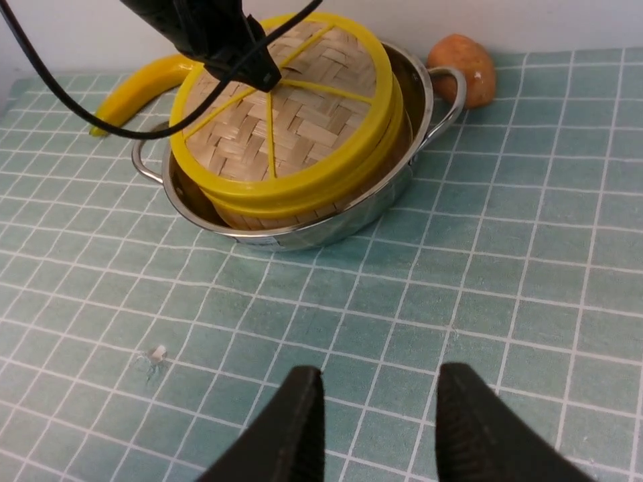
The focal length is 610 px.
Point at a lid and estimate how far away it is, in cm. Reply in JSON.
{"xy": [255, 165], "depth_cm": 55.8}
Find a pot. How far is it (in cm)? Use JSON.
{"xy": [318, 233], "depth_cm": 56.0}
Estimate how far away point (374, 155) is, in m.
0.550
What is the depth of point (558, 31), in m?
0.655
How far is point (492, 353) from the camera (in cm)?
48.6
